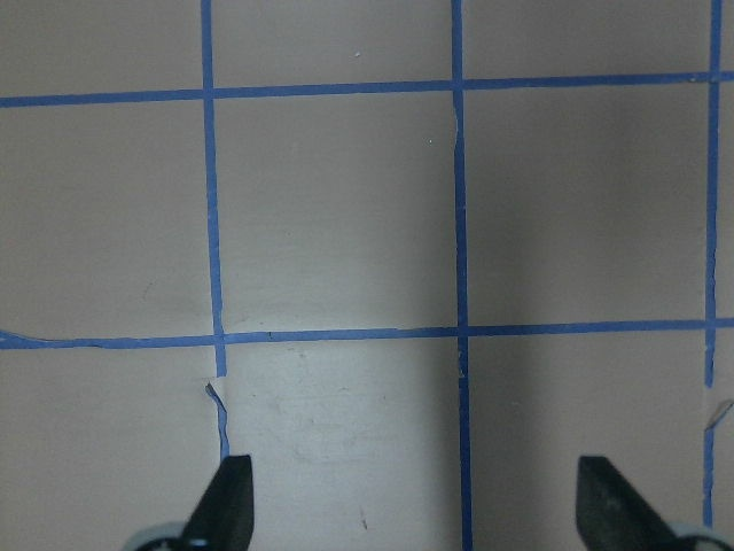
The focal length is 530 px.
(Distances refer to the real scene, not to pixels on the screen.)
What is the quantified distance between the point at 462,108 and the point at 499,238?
130mm

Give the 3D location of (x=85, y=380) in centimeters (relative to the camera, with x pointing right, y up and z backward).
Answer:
(-29.0, -10.7, -53.6)

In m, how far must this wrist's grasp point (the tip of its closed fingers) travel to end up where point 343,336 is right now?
0.369

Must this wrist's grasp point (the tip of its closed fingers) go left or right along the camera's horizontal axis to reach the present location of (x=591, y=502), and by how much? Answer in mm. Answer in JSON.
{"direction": "right", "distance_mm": 45}

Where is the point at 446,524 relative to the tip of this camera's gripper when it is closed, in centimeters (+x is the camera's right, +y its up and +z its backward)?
(6.4, -19.5, -37.8)

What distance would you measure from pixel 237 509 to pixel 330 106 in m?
0.441

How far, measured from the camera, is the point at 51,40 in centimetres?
51.4

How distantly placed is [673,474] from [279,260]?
0.449 m

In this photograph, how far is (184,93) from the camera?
1.689ft

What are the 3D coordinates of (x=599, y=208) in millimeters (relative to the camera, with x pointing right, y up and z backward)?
(220, 64, -513)

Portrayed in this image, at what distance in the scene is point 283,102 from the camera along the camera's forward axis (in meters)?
0.513

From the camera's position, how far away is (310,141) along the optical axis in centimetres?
51.5

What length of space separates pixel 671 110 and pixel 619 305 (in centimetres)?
19.3

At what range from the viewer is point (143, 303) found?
20.85 inches

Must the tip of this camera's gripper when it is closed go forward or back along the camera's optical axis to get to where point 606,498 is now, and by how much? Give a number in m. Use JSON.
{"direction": "back", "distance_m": 0.033}

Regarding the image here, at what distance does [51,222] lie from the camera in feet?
1.725

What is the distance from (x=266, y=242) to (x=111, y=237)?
6.08 inches

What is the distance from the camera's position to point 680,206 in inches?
20.13

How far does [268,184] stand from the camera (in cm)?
51.9

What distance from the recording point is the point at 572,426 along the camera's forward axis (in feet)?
1.735

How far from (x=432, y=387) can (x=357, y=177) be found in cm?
22.1

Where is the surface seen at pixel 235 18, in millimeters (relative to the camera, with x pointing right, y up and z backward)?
(-131, 245, -509)
